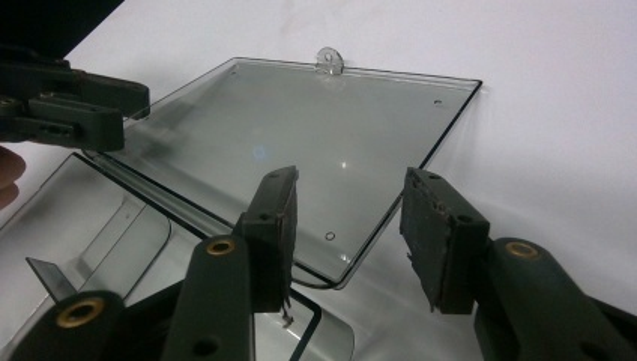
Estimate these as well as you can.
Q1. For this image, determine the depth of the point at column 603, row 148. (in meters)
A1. 0.123 m

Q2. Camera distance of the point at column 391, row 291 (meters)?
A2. 0.124 m

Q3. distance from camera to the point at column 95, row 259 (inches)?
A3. 7.7 in

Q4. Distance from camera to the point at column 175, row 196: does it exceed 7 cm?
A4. yes

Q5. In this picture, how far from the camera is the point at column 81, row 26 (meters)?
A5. 0.500 m

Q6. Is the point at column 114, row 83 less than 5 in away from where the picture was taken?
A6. no

